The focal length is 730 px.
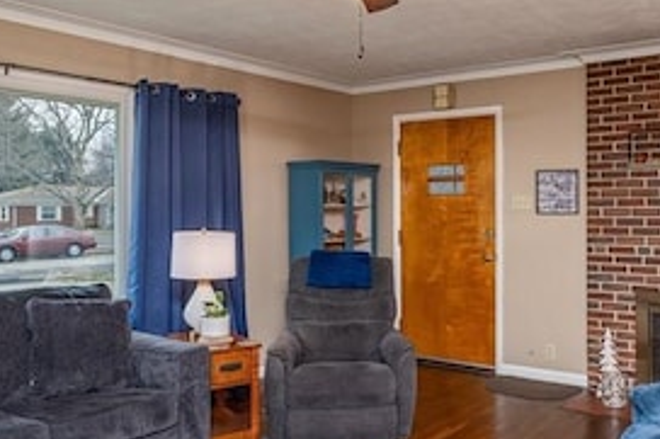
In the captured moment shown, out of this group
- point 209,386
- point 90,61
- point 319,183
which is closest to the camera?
point 209,386

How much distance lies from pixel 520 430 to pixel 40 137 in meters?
3.19

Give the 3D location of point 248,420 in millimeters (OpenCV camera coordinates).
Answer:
(-417, 1072, 3985)

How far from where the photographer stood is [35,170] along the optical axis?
4.27m

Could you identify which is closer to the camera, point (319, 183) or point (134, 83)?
point (134, 83)

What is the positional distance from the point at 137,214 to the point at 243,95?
1.27m

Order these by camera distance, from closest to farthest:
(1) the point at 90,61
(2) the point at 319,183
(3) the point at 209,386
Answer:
(3) the point at 209,386
(1) the point at 90,61
(2) the point at 319,183

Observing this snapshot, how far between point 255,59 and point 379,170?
4.94 feet

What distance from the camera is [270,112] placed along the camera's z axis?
18.0 ft

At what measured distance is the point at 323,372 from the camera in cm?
388

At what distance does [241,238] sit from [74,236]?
1.09m

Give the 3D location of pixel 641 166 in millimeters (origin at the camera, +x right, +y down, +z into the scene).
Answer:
(2097, -359, 4687)

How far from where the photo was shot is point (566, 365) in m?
5.11

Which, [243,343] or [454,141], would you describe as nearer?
[243,343]

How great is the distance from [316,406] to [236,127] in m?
2.07

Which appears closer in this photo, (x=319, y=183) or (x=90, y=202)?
(x=90, y=202)

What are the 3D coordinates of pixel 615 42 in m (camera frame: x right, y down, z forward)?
(1.85, -1.15, 4.52)

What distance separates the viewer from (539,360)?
17.2ft

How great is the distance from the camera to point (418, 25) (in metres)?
4.21

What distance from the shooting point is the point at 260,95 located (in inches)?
213

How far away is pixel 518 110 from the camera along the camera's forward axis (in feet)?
17.4

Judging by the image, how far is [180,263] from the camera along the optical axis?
4.04 metres

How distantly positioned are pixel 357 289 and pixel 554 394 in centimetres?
163
